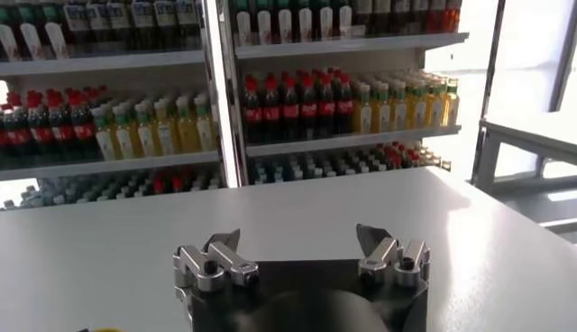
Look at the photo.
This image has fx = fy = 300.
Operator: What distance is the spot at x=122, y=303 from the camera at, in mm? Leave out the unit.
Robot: 338
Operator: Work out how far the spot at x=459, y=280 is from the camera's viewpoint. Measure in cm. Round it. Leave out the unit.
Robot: 35
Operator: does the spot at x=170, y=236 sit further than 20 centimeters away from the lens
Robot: yes
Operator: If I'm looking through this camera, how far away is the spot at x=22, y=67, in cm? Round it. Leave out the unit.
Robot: 97
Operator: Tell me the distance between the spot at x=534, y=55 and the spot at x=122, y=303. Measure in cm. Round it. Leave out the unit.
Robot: 250
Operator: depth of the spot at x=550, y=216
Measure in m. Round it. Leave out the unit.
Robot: 1.85
